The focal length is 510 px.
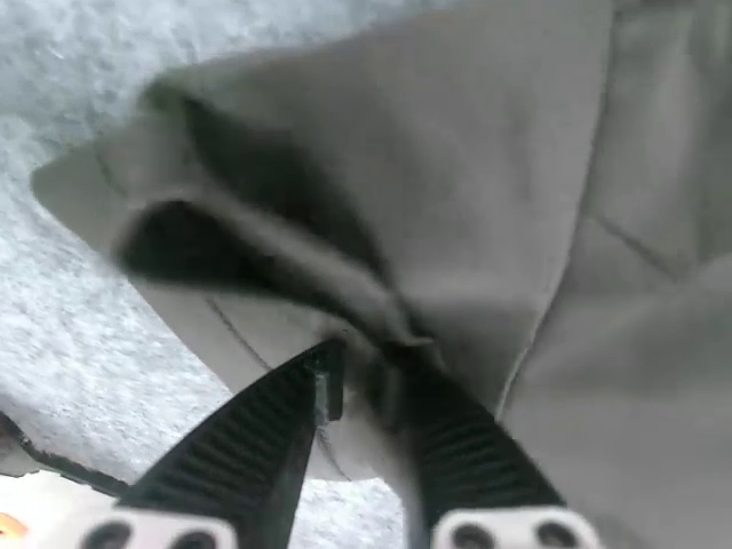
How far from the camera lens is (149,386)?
16.5 centimetres

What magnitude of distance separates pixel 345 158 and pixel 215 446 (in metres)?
0.056

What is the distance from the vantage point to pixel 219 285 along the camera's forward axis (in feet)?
0.388

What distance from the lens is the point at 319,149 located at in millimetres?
92

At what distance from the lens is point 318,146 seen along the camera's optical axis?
0.092m

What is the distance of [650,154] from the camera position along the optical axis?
84 mm

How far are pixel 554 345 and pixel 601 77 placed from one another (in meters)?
0.056

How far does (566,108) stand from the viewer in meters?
0.081

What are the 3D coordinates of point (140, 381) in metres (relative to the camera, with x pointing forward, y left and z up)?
(0.165, 0.075, -0.034)

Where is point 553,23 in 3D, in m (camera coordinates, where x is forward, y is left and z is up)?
(0.074, -0.025, 0.036)

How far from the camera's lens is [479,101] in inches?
3.19

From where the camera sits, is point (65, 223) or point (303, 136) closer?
point (303, 136)

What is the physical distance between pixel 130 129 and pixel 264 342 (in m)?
0.057

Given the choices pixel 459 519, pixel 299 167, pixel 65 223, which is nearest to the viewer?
pixel 459 519

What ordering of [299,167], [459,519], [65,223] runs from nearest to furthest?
[459,519] → [299,167] → [65,223]

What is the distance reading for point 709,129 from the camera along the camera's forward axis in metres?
0.080

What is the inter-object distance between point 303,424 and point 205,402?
0.241 ft

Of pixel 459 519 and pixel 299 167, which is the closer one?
pixel 459 519

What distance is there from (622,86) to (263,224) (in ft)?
0.223

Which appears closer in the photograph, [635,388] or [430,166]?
[430,166]

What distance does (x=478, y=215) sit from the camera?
3.65 inches

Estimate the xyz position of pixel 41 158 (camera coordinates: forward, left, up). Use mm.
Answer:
(111, 72, 25)
